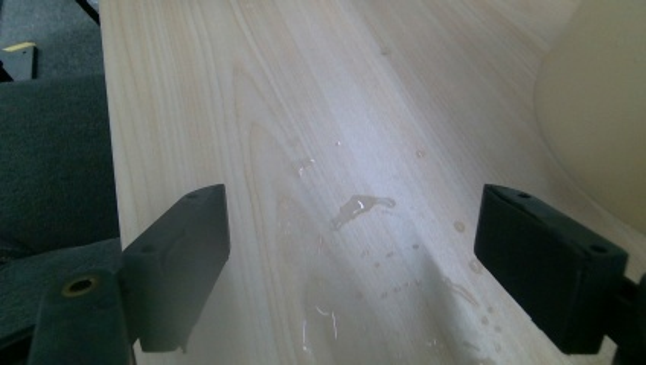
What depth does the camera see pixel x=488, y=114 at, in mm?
It's about 157 mm away.
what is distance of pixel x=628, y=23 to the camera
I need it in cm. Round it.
Its depth is about 11 cm.
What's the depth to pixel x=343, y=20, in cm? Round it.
Around 19 cm.
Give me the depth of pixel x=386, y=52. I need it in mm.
Its depth is about 180 mm.
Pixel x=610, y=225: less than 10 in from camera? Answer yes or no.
yes
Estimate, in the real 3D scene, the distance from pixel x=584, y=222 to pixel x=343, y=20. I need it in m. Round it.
Around 0.16 m, point to point.
